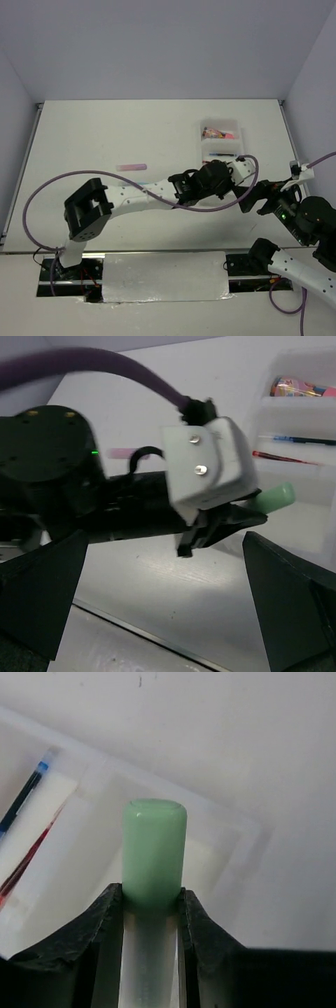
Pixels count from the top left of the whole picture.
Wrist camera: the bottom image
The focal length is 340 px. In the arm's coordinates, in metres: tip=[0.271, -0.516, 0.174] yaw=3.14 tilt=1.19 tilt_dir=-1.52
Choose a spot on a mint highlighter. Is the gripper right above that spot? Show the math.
Mint highlighter: at (154, 852)
Where the gripper would land: (151, 896)
Offset right in the picture: about 0.005 m
Offset up in the picture: about 0.012 m
Picture right, in the arm's axes = (cos(yaw), sin(yaw)) = (cos(3.14), sin(3.14)) = (-1.000, 0.002)
Picture up, in the arm's axes = (-sin(yaw), cos(yaw)) = (-0.002, -1.000)
Move = offset right * picture right + offset up * picture up = 0.005 * (-1.000, 0.002) + 0.012 * (-0.002, -1.000) = (-0.005, -0.012) m
New position = tip + move = (0.271, -0.516) + (-0.005, -0.012) = (0.266, -0.528) m
Length of the move = sqrt((-0.005)^2 + (-0.012)^2) = 0.013 m
Lined up (within 0.02 m)? 0.013 < 0.02, so yes
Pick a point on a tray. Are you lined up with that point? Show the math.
Tray: at (253, 833)
Where the gripper would land: (151, 896)
Offset right in the picture: about 0.053 m
Offset up in the picture: about 0.053 m
Picture right, in the arm's axes = (cos(yaw), sin(yaw)) = (cos(3.14), sin(3.14)) = (-1.000, 0.002)
Picture up, in the arm's axes = (-sin(yaw), cos(yaw)) = (-0.002, -1.000)
Move = offset right * picture right + offset up * picture up = 0.053 * (-1.000, 0.002) + 0.053 * (-0.002, -1.000) = (-0.053, -0.053) m
New position = tip + move = (0.271, -0.516) + (-0.053, -0.053) = (0.218, -0.569) m
Length of the move = sqrt((-0.053)^2 + (-0.053)^2) = 0.075 m
Lined up (within 0.02 m)? 0.075 >= 0.02, so no
